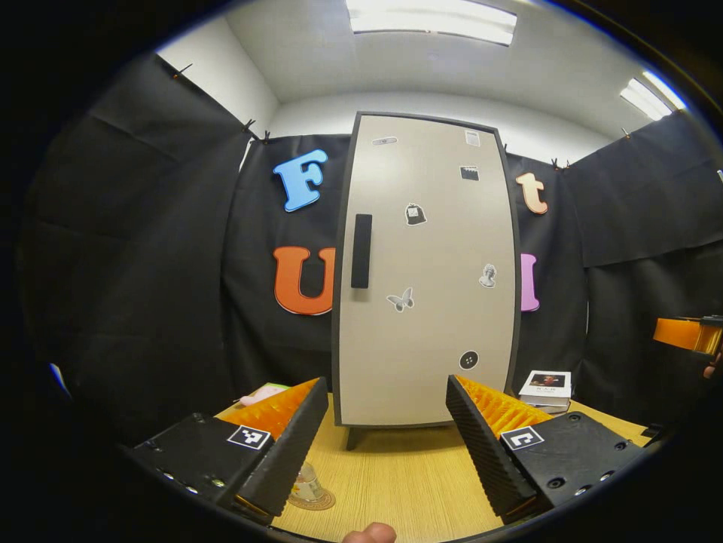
**Figure out whether point (338,106) or the door @ (427,279) is nearer the camera. Reply in plain English.**
The door @ (427,279), by the look of it.

**dist point (338,106) to the door @ (427,279) in cm? No need to be exact. Reply in plain English.**
My estimate is 182 cm.

**What distance separates point (381,323) from the camera in cm? No need to be exact. Reply in plain English.**
It's about 41 cm away.

